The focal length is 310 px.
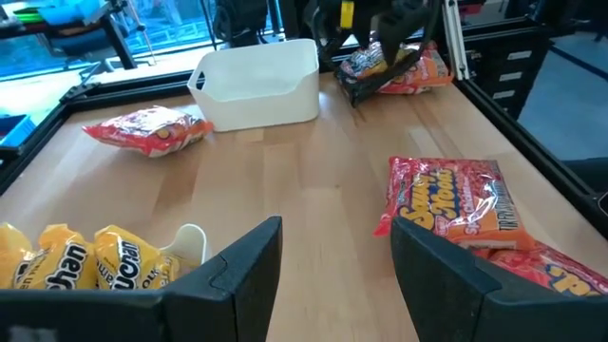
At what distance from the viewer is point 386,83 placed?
474 mm

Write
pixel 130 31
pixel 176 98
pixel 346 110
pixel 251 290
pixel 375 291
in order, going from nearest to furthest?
1. pixel 251 290
2. pixel 375 291
3. pixel 346 110
4. pixel 176 98
5. pixel 130 31

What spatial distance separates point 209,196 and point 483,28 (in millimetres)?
624

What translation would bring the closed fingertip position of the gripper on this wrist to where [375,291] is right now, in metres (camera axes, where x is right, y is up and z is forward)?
(0.052, -0.087, 0.168)

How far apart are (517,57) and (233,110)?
1.881 feet

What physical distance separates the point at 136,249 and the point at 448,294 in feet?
0.719

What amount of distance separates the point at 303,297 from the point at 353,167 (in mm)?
181

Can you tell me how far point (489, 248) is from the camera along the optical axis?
0.813 feet

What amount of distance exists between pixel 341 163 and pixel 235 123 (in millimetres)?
186

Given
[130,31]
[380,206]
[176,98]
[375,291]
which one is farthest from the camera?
[130,31]

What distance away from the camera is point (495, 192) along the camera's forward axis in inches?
11.08

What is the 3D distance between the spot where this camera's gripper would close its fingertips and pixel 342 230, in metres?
0.226

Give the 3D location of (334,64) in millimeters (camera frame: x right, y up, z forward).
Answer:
(54, 211, 587)

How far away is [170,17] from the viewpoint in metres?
2.872

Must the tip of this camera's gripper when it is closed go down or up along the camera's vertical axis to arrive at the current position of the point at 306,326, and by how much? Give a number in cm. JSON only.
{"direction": "down", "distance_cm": 11.1}

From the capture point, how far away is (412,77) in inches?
18.89

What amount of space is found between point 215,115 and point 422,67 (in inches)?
13.02

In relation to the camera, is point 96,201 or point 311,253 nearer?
point 311,253

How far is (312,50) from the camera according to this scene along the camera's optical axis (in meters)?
0.515

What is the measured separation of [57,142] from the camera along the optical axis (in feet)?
1.715

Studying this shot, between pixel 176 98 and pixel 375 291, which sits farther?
pixel 176 98

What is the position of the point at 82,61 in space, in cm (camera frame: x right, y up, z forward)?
(-200.0, 100.6, 270.7)

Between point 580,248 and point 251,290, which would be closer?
point 251,290

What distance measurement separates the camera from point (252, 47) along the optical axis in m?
0.529

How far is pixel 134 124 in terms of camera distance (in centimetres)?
44.3

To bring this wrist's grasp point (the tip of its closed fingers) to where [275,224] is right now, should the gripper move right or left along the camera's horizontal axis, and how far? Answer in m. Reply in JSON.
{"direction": "left", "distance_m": 0.020}

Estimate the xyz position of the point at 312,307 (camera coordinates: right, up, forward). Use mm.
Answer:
(5, -119, 274)
